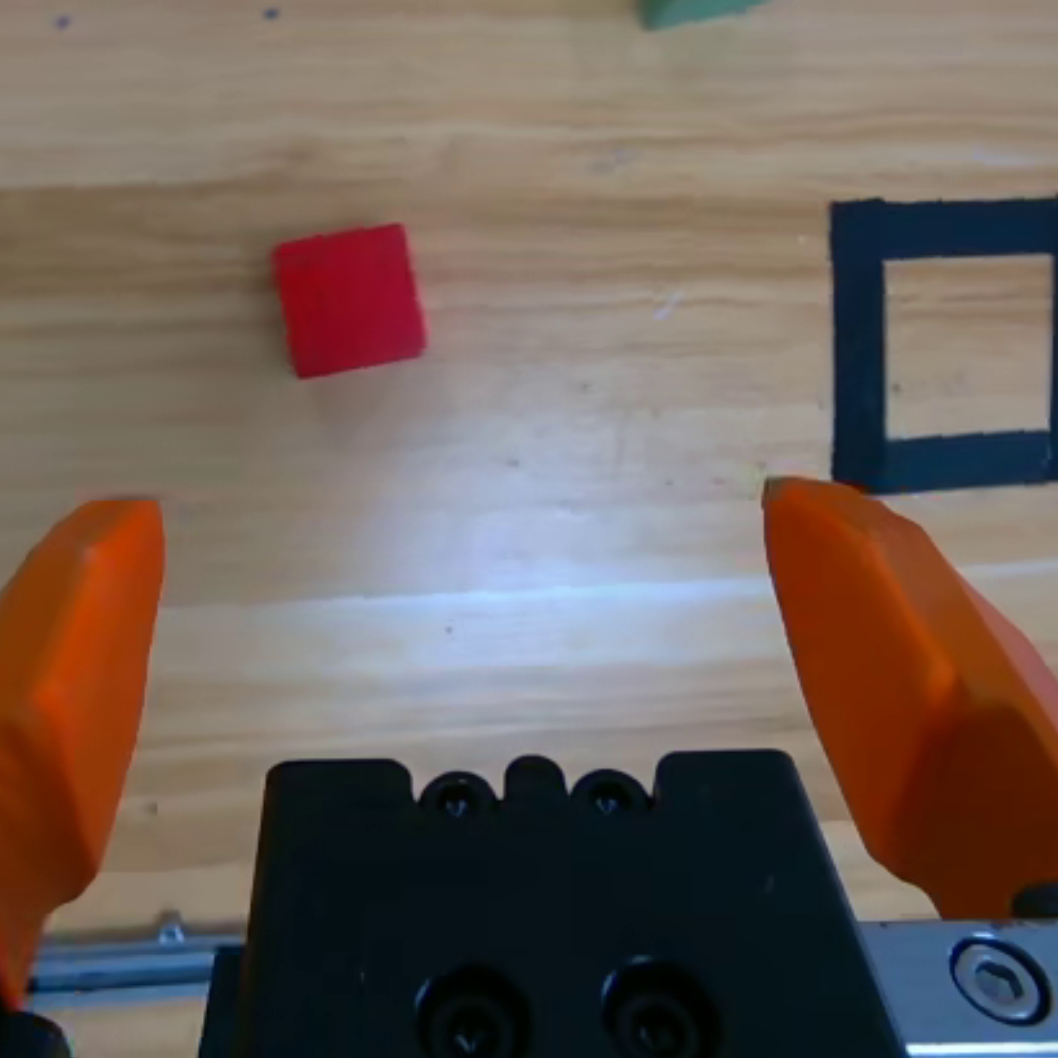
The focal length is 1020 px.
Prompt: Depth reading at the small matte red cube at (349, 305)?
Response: 30.5 centimetres

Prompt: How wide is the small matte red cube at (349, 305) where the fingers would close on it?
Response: 3.9 centimetres

